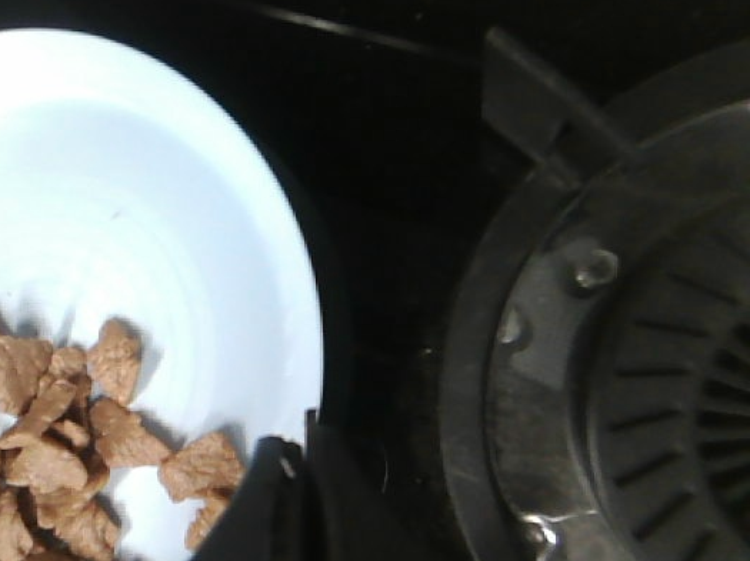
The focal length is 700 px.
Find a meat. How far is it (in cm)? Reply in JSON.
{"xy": [113, 359], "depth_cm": 20.7}
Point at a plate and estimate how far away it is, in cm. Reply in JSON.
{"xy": [40, 176], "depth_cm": 22.0}
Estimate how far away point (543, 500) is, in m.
0.171
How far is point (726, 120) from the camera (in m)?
0.154
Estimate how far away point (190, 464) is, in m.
0.201
